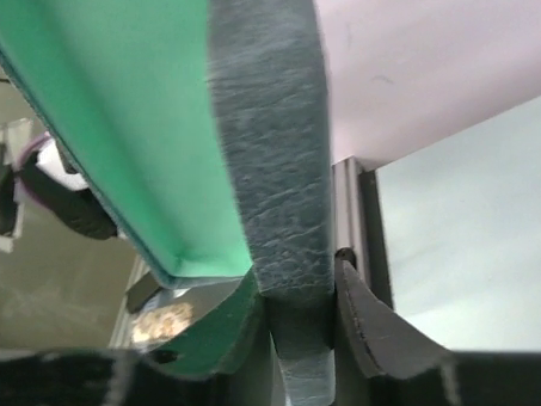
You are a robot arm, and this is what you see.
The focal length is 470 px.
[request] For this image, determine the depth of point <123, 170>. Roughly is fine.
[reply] The depth is 18 cm.
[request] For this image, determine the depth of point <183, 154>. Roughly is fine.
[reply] The depth is 17 cm.
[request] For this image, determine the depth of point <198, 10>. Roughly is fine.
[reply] The depth is 14 cm.
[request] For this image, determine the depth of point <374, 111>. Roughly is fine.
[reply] The depth is 76 cm.
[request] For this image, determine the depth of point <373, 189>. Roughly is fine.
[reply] The depth is 80 cm.
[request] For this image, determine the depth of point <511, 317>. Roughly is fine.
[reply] The depth is 51 cm.
